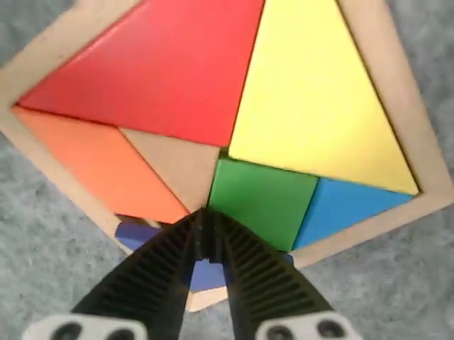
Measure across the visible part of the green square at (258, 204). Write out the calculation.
Actual span ≈ 3.7 cm
Edges: (211, 194), (304, 214)
Span in the image = √((304 - 211)² + (214 - 194)²) = 95 px
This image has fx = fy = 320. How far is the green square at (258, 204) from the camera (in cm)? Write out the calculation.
Depth = focal length × actual span / span in the image = 320 × 3.7 / 95 = 12.5 cm
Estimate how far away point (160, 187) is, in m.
0.121
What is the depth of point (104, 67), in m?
0.102
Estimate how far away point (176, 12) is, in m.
0.094
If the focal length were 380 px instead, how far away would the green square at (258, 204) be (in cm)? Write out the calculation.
Depth = focal length × actual span / span in the image = 380 × 3.7 / 95 = 14.8 cm
